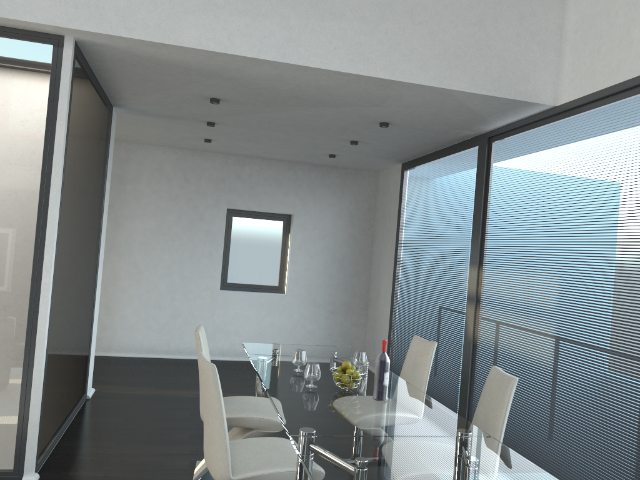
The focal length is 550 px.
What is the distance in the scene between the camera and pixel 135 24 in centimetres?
333

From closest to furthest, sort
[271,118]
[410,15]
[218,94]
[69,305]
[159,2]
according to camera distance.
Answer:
[159,2] → [410,15] → [69,305] → [218,94] → [271,118]

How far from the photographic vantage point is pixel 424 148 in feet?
19.3

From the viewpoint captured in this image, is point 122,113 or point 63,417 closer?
point 63,417

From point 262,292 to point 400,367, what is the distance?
7.18 feet

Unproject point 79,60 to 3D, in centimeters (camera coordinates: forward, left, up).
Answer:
(363, 158, 118)

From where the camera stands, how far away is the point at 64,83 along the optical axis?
3.38 metres

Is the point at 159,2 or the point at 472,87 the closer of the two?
the point at 159,2

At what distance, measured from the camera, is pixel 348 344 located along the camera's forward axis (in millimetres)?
7678

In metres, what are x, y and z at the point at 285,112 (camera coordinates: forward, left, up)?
(4.81, 0.30, 1.11)

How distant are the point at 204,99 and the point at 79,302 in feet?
6.30

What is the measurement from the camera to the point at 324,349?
445cm

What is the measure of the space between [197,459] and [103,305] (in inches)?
145

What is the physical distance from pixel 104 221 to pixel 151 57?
2.06m

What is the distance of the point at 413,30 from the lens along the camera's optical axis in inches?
147

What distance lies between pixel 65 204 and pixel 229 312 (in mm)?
3933

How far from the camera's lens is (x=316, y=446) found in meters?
2.21

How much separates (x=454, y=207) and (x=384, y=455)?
143 inches

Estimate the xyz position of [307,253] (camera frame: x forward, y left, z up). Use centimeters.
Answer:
(755, 17, -18)

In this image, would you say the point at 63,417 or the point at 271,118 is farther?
the point at 271,118

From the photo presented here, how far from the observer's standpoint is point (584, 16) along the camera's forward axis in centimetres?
378

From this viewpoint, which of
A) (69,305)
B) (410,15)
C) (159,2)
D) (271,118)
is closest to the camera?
(159,2)

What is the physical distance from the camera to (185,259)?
7.18m
